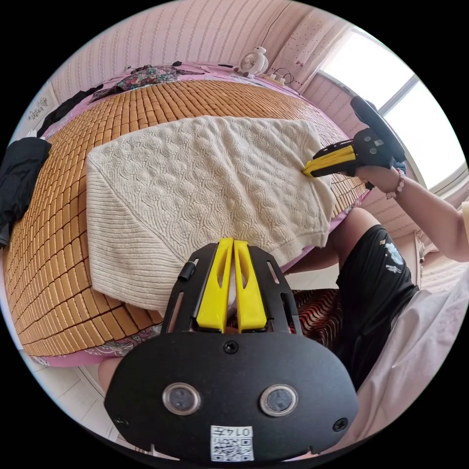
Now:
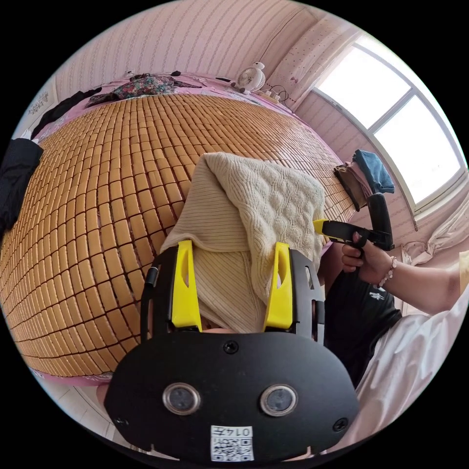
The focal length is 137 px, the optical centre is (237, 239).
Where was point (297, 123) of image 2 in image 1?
[304, 104]
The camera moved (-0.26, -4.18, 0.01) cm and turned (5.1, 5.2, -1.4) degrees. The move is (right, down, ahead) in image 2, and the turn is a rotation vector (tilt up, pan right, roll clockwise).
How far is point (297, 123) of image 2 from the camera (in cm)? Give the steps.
In image 1: (304, 104)
Lens distortion: too large to triangulate
Depth ≈ 75.1 cm
